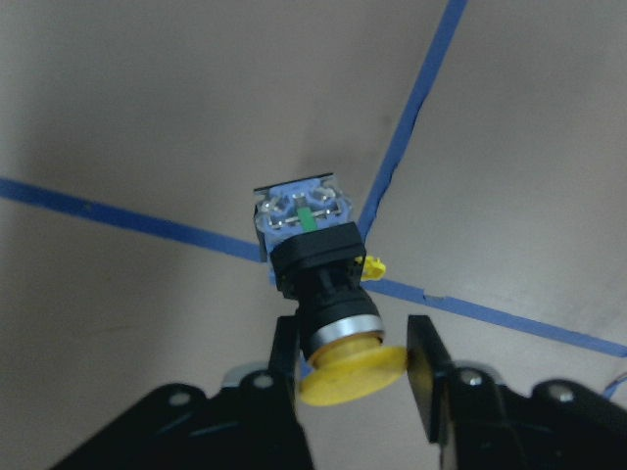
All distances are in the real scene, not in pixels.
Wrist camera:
Q1. Length of the straight line joining pixel x=339, y=132 and pixel x=360, y=316? No need to be exact. Answer in a sentence.
A1. My estimate is 133 mm.

Q2. What's the depth to pixel x=360, y=316? No need to be exact. Tell me briefly.
A2. Somewhere near 147 mm.

Q3. I want the depth gap: how far behind pixel x=346, y=331 is pixel x=36, y=290? No need to be exact. Tell me briefly.
A3. 96 mm more distance.

Q4. What distance separates pixel x=346, y=331 from pixel x=365, y=378? No need to be exact. Tell me briefly.
A4. Straight line: 17 mm.

Q5. Find which of pixel x=365, y=378 and pixel x=142, y=106 lies farther from the camera. Answer in a sentence.
A5. My answer is pixel x=142, y=106.

Q6. Measure the straight-line distance from pixel x=142, y=106 to pixel x=88, y=314. No need to be exact. Tell me briefly.
A6. Estimated: 114 mm.

Q7. From the camera, how far is pixel x=339, y=132? No need to be exact. Answer in a sentence.
A7. It's about 252 mm away.

